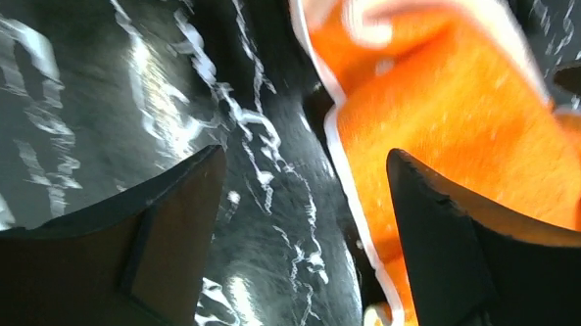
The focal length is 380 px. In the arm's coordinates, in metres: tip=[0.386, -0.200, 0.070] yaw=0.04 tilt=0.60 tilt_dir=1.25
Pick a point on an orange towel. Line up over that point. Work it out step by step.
Orange towel: at (418, 51)
Spot straight below the gripper: (279, 110)
Error right in the image ≈ 0.060 m
Error up in the image ≈ 0.036 m
Image right, in the arm's axes = (cos(yaw), sin(yaw)) = (cos(0.04), sin(0.04)) = (0.999, 0.040)
Image up, in the arm's axes = (-sin(yaw), cos(yaw)) = (-0.040, 0.999)
Move = error right × image right + error up × image up = 0.060 × (0.999, 0.040) + 0.036 × (-0.040, 0.999) = (0.059, 0.038) m
New position = tip + move = (0.386, -0.200) + (0.059, 0.038) = (0.445, -0.162) m
Length of the move = √(0.059² + 0.038²) = 0.070 m
Already lined up (within 0.02 m)? 0.070 ≥ 0.02, so no
